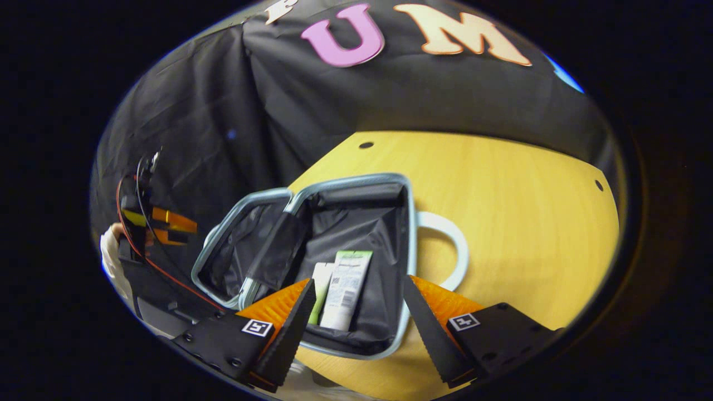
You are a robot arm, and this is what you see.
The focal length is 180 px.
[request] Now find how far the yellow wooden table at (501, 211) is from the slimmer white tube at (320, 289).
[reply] 366 mm
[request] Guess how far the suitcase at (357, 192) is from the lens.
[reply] 343 mm
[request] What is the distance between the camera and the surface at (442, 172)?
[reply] 408 mm
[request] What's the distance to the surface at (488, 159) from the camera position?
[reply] 393 mm
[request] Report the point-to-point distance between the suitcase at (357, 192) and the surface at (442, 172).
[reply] 230 mm
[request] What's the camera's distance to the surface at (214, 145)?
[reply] 586 mm
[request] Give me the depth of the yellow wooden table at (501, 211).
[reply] 272 mm
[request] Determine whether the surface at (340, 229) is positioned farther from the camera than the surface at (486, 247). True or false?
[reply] true
